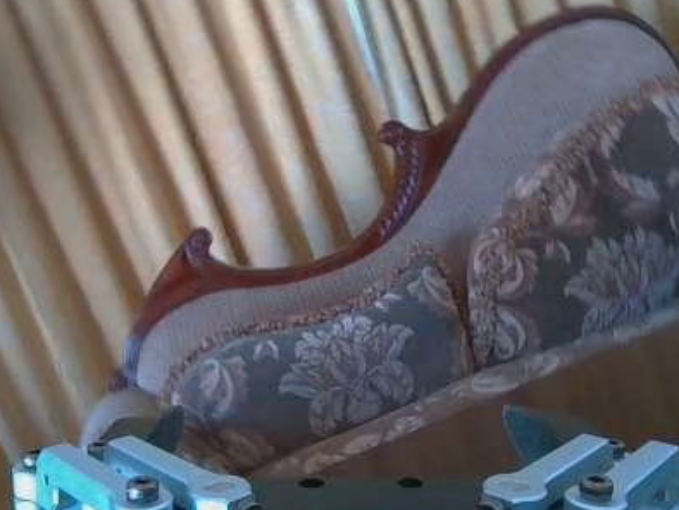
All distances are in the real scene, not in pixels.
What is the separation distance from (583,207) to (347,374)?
0.648 meters

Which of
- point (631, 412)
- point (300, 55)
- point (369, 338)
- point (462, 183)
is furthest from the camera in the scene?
point (300, 55)

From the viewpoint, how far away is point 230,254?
2.219 meters

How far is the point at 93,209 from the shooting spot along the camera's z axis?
2139 mm

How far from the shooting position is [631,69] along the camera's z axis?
1.744m

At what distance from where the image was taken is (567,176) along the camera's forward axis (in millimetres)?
1554

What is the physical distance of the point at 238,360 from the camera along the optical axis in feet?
4.768

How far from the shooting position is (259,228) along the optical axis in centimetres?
222.1

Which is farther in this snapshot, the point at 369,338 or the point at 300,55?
the point at 300,55

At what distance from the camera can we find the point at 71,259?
7.056ft

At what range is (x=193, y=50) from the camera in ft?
6.891

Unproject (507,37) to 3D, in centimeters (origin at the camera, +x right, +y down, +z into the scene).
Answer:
(56.3, -73.3, 231.1)

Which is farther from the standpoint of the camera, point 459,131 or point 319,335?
point 459,131

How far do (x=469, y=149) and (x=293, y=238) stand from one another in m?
0.733

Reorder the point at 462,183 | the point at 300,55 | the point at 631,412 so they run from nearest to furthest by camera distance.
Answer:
1. the point at 631,412
2. the point at 462,183
3. the point at 300,55

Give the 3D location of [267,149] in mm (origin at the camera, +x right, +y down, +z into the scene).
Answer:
(-234, -343, 2203)

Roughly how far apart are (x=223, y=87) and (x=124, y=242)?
23.22 inches

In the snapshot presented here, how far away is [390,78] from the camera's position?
223.8 centimetres

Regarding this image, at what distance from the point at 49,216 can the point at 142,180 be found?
1.033 feet

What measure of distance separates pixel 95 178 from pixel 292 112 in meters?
0.660

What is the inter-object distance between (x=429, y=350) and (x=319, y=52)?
110.8 centimetres

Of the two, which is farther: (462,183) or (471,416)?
(462,183)

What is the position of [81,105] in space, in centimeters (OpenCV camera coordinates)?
(-79.9, -46.2, 207.3)
